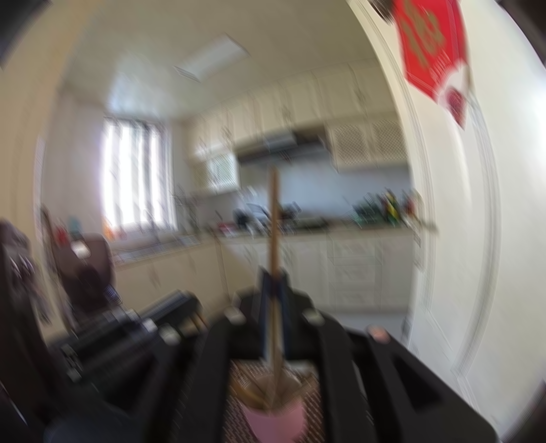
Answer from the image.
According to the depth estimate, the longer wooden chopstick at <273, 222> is 0.15 metres from the camera.
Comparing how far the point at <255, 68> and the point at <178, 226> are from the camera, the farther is the point at <178, 226>.
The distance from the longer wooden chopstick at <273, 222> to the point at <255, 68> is 1.95 metres.
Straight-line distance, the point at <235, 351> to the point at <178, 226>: 2.55 metres.
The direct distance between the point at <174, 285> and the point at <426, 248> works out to 1.78 metres.
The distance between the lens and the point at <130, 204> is 1.89 metres.
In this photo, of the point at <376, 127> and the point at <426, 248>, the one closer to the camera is the point at <426, 248>.
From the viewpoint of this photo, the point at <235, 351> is 0.06 metres away.
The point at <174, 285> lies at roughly 1.62 metres from the camera.
